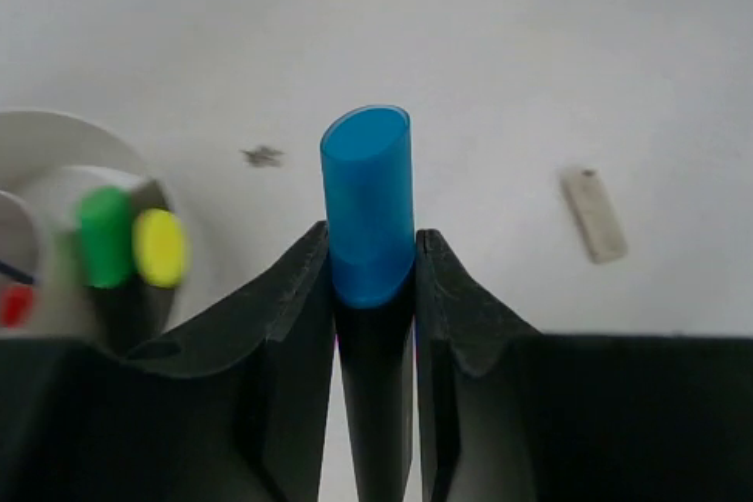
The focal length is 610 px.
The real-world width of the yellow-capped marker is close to 0.018 meters.
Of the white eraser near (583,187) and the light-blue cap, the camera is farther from the white eraser.
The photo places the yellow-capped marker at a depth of 0.211 meters.
